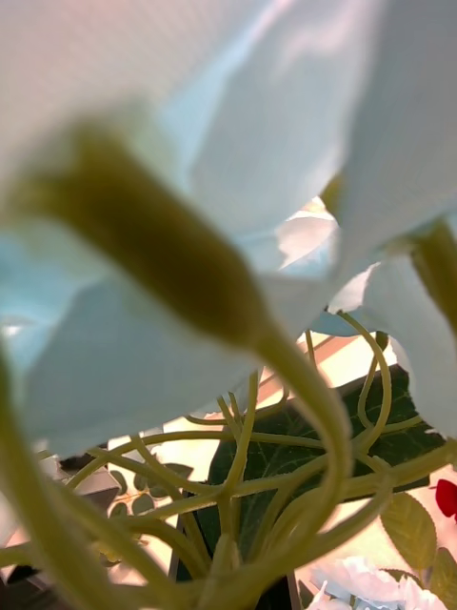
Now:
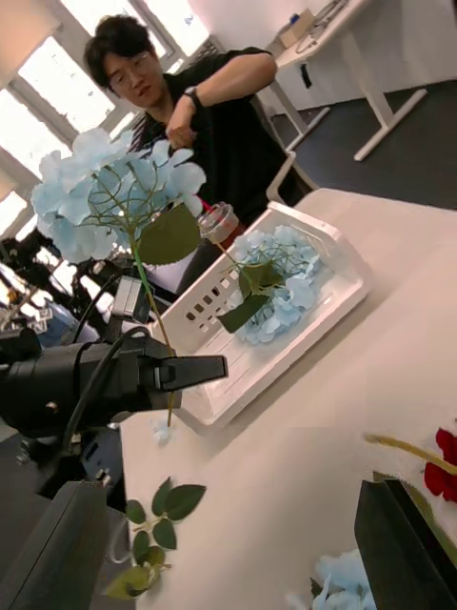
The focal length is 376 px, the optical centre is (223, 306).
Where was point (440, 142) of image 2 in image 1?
out of view
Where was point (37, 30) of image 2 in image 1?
out of view
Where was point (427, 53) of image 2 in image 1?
out of view
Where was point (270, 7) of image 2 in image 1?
out of view
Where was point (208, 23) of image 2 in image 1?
out of view
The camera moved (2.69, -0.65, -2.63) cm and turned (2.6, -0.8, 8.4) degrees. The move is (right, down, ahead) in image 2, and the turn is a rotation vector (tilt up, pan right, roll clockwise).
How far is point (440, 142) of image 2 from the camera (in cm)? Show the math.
In image 1: out of view, so can't triangulate
Estimated depth: about 187.4 cm
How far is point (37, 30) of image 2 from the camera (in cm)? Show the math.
In image 1: out of view, so can't triangulate
Estimated depth: about 352.0 cm
